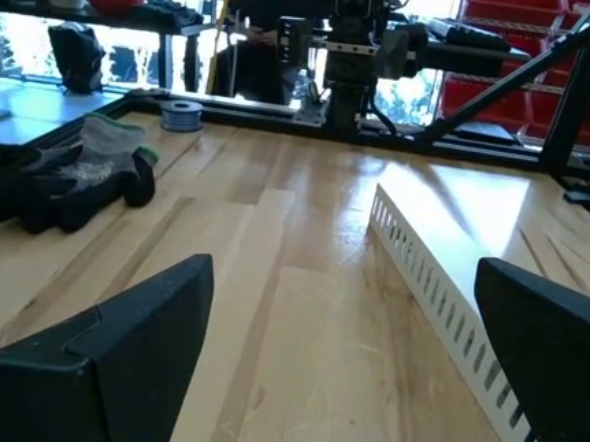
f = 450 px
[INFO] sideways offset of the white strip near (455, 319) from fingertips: right by 10 cm
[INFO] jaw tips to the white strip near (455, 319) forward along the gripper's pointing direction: 18 cm
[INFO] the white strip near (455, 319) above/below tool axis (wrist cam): down by 14 cm
